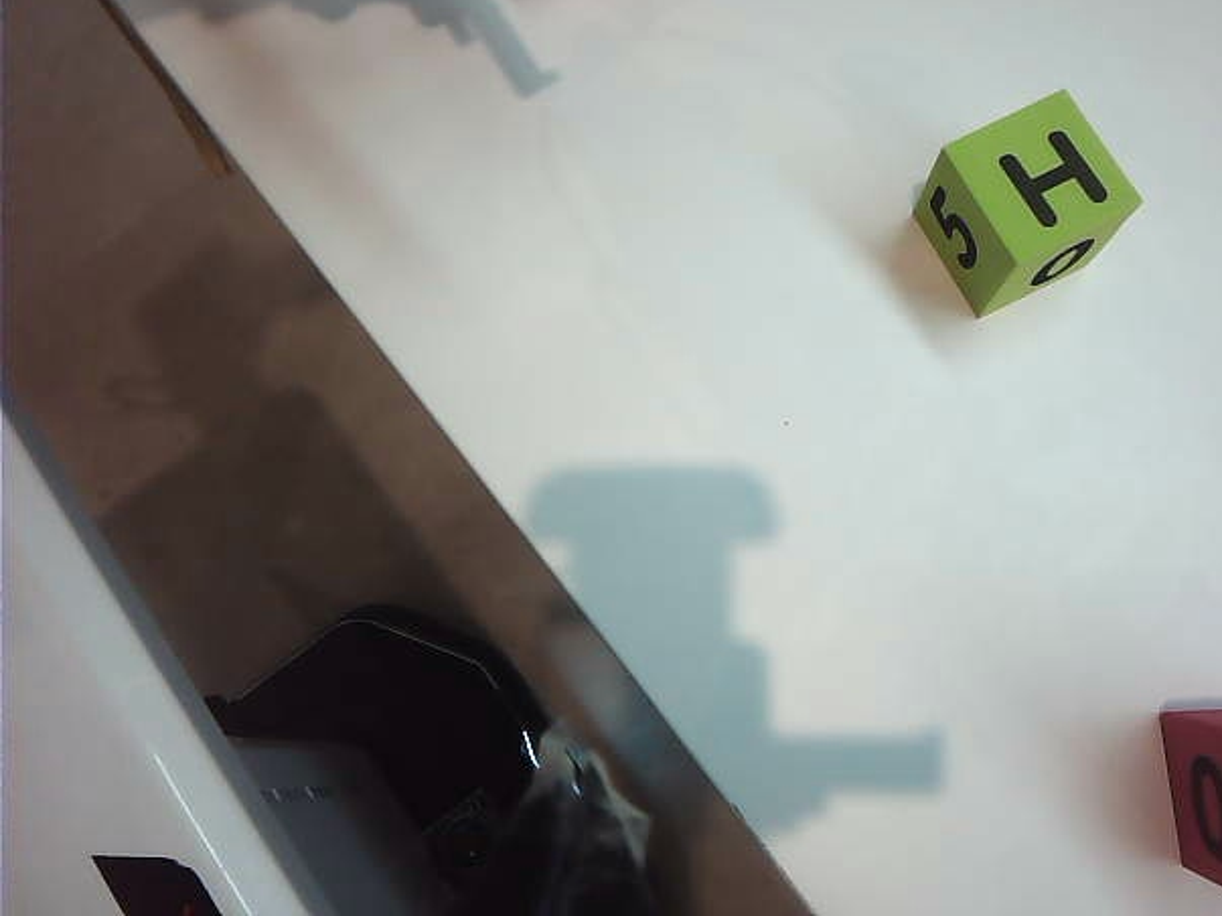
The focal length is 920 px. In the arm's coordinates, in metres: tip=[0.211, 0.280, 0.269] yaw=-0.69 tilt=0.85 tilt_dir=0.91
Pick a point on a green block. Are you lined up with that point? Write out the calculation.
Green block: at (1028, 203)
Where the gripper would land if lowered vertically: (663, 731)
Error right in the image ≈ 0.126 m
Error up in the image ≈ 0.178 m
Image right, in the arm's axes = (cos(yaw), sin(yaw)) = (cos(-0.69), sin(-0.69)) = (0.771, -0.637)
Image up, in the arm's axes = (-sin(yaw), cos(yaw)) = (0.637, 0.771)
Move = error right × image right + error up × image up = 0.126 × (0.771, -0.637) + 0.178 × (0.637, 0.771) = (0.211, 0.057) m
Target = tip + move = (0.211, 0.280) + (0.211, 0.057) = (0.422, 0.337) m
Distance to move = √(0.211² + 0.057²) = 0.219 m
Lined up (within 0.02 m)? 0.219 ≥ 0.02, so no
